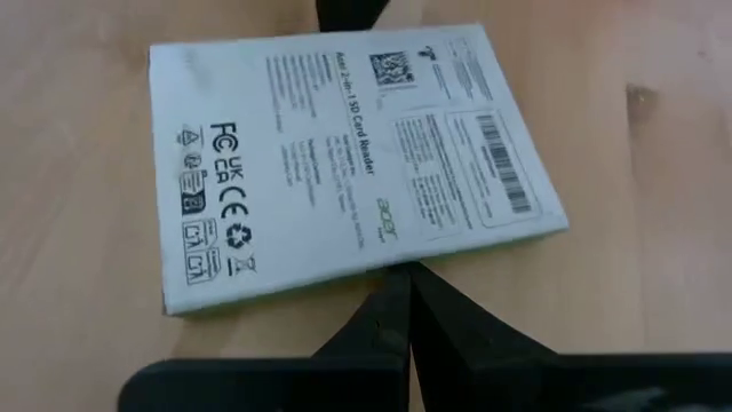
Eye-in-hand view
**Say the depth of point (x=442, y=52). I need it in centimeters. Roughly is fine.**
12 cm

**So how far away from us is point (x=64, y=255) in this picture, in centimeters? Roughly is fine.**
10 cm

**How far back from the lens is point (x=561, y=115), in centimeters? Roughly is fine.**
14 cm

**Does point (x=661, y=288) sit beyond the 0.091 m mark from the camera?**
yes

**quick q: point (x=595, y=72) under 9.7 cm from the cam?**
no

